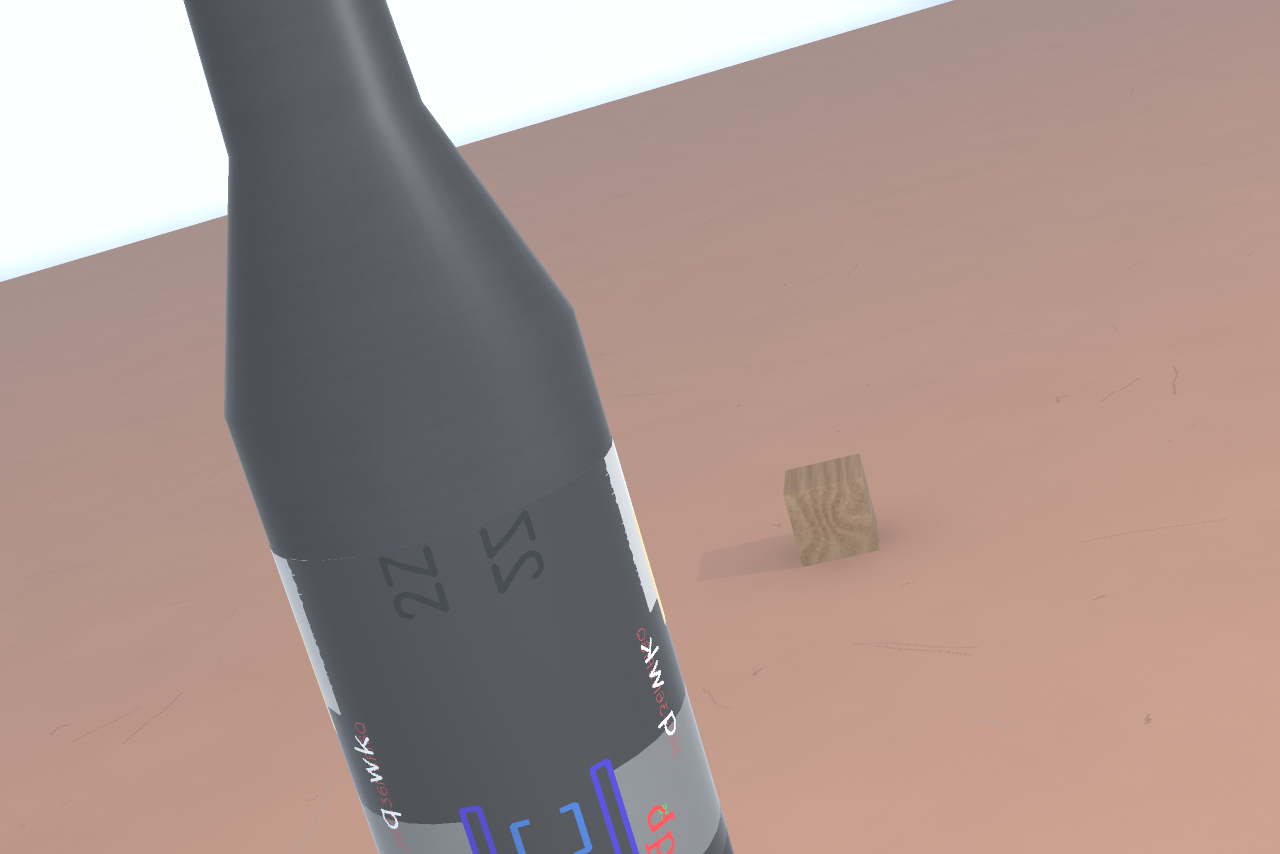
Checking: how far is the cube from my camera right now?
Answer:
20.2 inches.
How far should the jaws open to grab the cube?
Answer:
1.0 inches.
